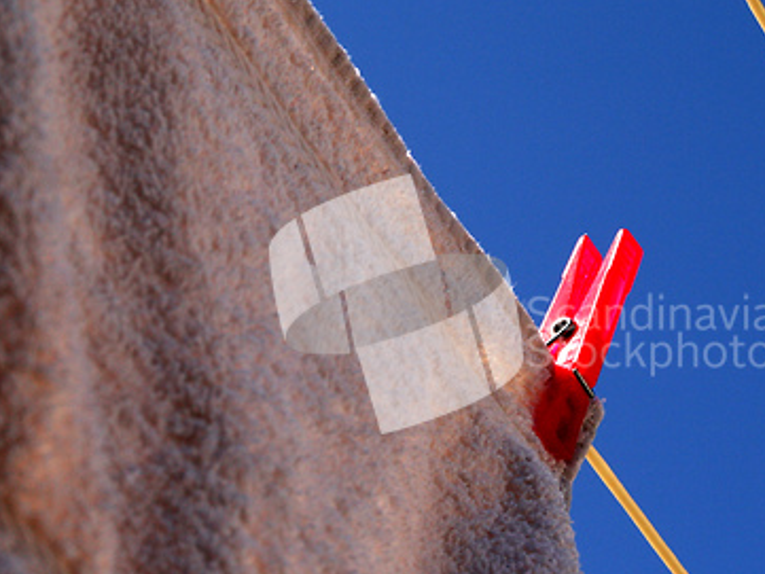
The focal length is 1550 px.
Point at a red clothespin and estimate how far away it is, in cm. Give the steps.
Pixel: (581, 335)
Opposite edges: (549, 452), (621, 229)
Apparent size = sqrt((621 - 549)^2 + (452 - 229)^2) = 234 px
Actual size ≈ 6.8 cm
Depth = focal length * actual size / apparent size = 1550 * 6.8 / 234 = 45.0 cm
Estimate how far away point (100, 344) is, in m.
0.305
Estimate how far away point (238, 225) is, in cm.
33.3
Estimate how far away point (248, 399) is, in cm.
31.9
